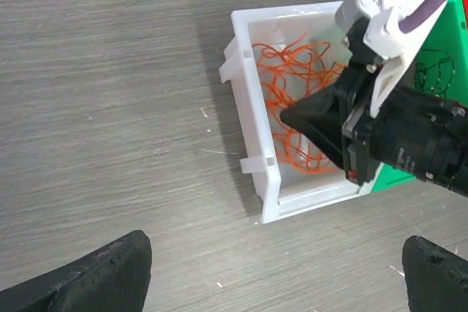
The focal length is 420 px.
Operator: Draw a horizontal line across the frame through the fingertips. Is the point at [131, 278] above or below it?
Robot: Below.
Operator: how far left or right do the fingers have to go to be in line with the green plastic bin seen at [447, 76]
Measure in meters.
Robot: 0.173 m to the right.
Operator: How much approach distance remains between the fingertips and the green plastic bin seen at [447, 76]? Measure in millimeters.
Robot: 285 mm.
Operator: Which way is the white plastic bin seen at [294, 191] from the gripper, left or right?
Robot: Right.
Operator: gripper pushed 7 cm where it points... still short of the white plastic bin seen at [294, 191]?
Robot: Yes.
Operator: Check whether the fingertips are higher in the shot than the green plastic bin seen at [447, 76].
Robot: No.
